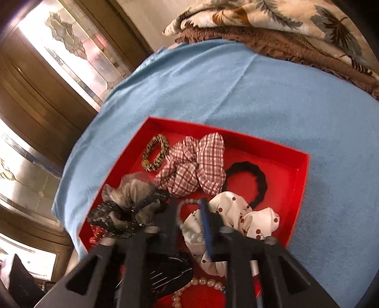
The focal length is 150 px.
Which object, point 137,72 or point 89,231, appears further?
point 137,72

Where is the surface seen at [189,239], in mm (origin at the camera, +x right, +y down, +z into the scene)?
(3, 69, 118)

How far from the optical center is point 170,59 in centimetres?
39.5

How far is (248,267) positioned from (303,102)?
257 millimetres

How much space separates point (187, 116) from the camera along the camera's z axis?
24.4cm

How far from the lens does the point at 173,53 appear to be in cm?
38.4

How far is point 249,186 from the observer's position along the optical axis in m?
0.151

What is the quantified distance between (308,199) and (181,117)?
0.232 metres

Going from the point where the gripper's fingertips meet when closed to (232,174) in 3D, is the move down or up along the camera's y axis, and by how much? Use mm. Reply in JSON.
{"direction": "up", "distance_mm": 24}

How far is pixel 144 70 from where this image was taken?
0.425 m

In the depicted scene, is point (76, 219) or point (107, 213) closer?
point (107, 213)

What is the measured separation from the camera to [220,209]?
0.121m

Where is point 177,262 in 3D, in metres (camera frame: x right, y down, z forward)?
(-0.008, 0.087, 0.106)

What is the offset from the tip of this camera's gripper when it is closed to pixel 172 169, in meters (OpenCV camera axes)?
(-0.018, -0.030, 0.031)

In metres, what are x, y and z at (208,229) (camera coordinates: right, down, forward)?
(0.013, 0.041, 0.082)

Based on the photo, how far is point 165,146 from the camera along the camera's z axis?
18.9 cm

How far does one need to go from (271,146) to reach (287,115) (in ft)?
0.295

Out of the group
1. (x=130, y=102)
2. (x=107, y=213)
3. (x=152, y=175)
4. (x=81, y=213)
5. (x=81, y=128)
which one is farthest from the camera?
(x=81, y=128)

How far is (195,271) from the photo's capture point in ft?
0.400

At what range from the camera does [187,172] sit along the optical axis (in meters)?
0.155

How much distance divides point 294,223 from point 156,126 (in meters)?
0.236

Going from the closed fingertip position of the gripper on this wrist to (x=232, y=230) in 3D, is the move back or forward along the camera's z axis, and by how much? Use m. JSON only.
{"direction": "back", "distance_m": 0.051}

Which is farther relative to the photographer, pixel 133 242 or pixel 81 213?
pixel 81 213

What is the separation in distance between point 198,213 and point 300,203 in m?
0.095

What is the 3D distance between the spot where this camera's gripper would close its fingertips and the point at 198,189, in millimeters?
37

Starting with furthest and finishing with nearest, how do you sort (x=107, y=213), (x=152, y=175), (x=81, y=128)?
(x=81, y=128), (x=152, y=175), (x=107, y=213)

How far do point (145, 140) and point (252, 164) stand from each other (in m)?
0.170
